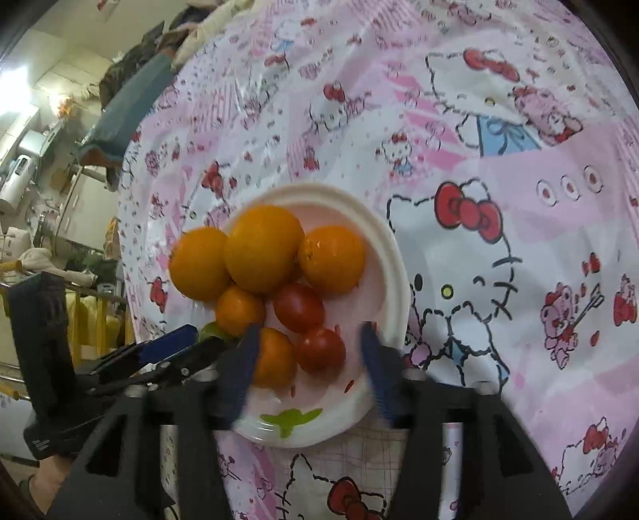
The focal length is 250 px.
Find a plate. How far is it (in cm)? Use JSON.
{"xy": [302, 416], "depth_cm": 14.2}
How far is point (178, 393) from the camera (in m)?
0.066
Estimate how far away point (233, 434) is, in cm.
18.2
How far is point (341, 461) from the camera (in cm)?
12.6
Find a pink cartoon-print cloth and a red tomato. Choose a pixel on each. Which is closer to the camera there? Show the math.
Pink cartoon-print cloth: at (484, 127), depth ≈ 11.8 cm
Red tomato: at (298, 307), depth ≈ 15.5 cm
Compare the depths: 11.8 < 15.5
Closer to the camera: pink cartoon-print cloth
